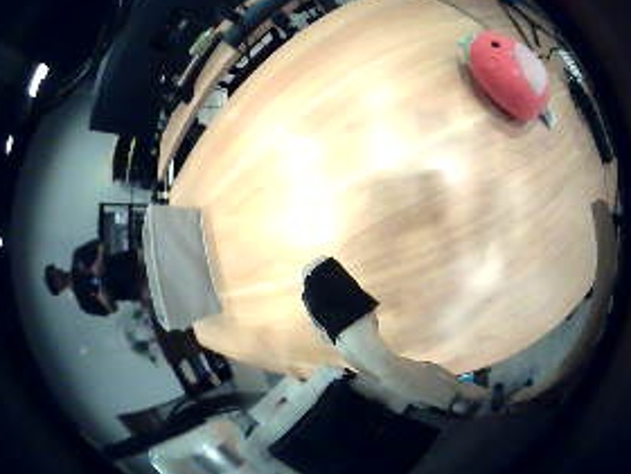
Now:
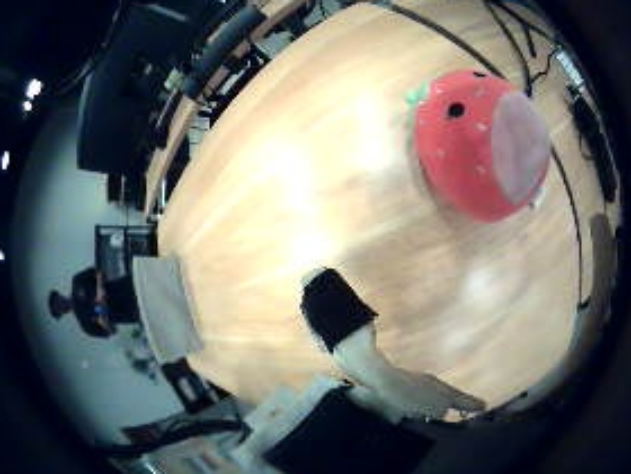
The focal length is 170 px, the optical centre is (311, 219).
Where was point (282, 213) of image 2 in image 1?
[352, 123]
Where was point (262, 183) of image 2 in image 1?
[325, 103]
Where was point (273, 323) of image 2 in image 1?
[335, 248]
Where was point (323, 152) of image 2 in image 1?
[392, 74]
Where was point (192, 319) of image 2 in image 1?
[211, 277]
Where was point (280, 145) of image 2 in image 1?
[344, 71]
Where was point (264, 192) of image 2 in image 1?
[328, 110]
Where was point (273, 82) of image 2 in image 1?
[327, 31]
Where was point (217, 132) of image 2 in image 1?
[259, 75]
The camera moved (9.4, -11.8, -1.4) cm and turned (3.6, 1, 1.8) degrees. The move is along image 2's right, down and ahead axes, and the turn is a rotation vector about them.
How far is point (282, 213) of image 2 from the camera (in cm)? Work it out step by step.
In image 1: (352, 123)
Lens distortion: too large to triangulate
Depth by eye ~ 24.7 cm
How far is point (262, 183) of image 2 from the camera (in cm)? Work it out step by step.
In image 1: (325, 103)
Lens distortion: too large to triangulate
Depth by eye ~ 27.3 cm
